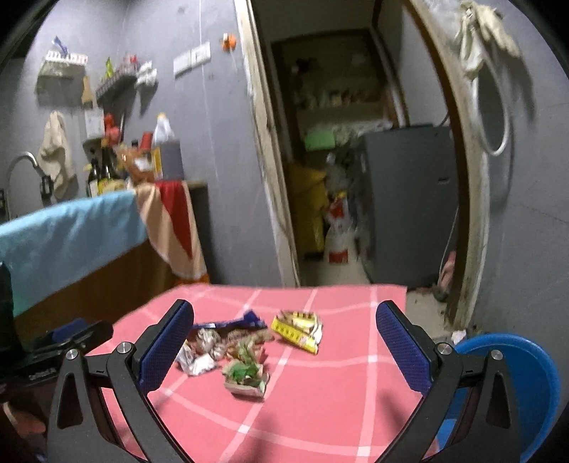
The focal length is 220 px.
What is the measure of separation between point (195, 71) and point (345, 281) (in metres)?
1.382

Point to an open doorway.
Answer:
[356,178]

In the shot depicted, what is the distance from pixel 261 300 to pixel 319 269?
1.251 meters

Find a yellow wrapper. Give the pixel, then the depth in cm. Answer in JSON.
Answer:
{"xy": [297, 333], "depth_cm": 25.2}

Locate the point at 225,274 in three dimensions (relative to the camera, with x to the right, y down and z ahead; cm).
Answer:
(-21.1, 13.8, 79.2)

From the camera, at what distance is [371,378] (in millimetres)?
167

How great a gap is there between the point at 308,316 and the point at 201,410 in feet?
0.607

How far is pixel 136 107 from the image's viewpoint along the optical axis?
2.235 feet

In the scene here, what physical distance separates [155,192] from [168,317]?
48.5 centimetres

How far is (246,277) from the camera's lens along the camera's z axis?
0.779 metres

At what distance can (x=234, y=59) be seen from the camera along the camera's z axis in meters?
0.555

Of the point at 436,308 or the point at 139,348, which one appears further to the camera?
the point at 436,308

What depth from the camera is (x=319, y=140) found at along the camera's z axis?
1.616 m

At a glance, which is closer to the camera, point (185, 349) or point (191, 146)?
point (185, 349)

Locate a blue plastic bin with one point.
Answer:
[516, 385]

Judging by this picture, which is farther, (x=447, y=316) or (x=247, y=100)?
(x=447, y=316)

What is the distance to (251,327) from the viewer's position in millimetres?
297

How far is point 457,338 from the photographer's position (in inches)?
23.88

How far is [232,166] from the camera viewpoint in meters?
0.672

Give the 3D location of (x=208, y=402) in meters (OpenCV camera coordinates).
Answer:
(-0.079, 0.175, 0.174)
